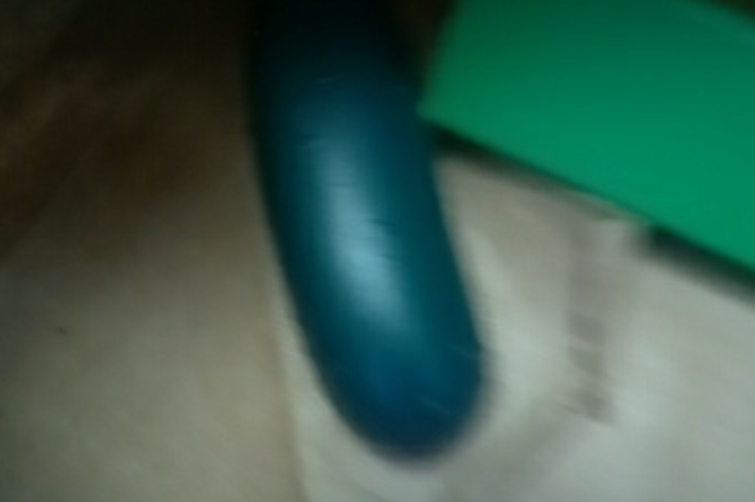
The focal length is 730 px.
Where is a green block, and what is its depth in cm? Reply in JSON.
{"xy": [749, 142], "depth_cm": 9.3}
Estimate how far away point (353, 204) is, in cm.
9.5
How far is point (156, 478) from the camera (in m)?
0.110
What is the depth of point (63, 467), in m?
0.111
